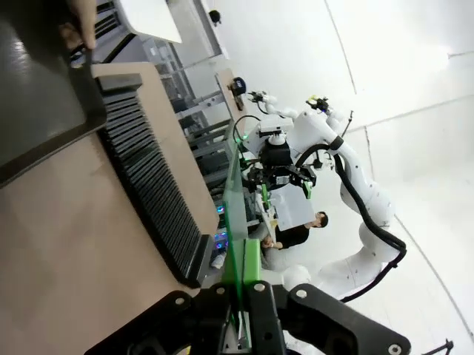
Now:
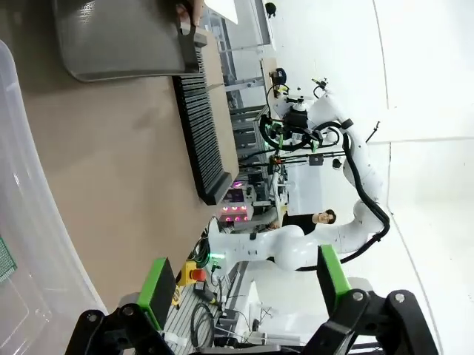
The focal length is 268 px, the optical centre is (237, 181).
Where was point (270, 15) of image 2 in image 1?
[216, 23]
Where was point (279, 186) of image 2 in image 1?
[264, 203]
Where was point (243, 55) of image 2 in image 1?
[196, 70]
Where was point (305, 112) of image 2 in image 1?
[285, 144]
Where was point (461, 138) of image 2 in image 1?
[435, 105]
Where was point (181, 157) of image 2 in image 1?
[143, 248]
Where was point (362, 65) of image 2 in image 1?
[321, 55]
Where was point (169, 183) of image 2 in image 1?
[136, 294]
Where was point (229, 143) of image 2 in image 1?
[200, 194]
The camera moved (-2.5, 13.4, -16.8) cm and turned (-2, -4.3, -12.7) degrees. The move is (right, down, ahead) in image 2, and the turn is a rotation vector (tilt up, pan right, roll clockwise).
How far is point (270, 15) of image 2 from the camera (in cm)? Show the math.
Same point in image 1: (216, 23)
Lens distortion: too large to triangulate
Depth ≈ 290.3 cm
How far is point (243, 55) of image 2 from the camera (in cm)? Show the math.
Same point in image 1: (196, 70)
Lens distortion: too large to triangulate
Depth ≈ 353.6 cm
